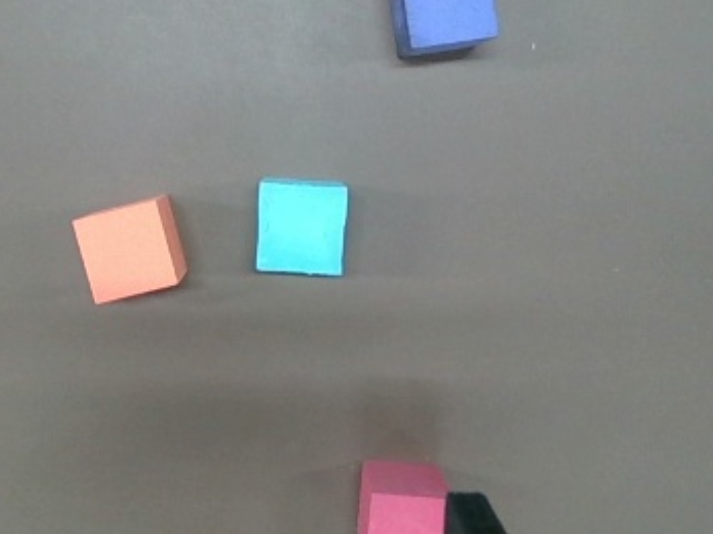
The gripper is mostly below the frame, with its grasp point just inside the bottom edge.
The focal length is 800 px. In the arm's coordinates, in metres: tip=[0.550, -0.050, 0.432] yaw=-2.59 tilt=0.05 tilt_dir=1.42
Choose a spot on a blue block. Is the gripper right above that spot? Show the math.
Blue block: at (301, 214)
Going straight down, the gripper lands at: (265, 230)
Error right in the image ≈ 0.024 m
Error up in the image ≈ 0.010 m
Image right, in the arm's axes = (cos(yaw), sin(yaw)) = (cos(-2.59), sin(-2.59)) = (-0.852, -0.524)
Image up, in the arm's axes = (-sin(yaw), cos(yaw)) = (0.524, -0.852)
Move = error right × image right + error up × image up = 0.024 × (-0.852, -0.524) + 0.010 × (0.524, -0.852) = (-0.015, -0.021) m
Goal = tip + move = (0.550, -0.050) + (-0.015, -0.021) = (0.535, -0.071) m
Length of the move = √((-0.015)² + (-0.021)²) = 0.026 m
Lined up (within 0.02 m)? 0.026 ≥ 0.02, so no
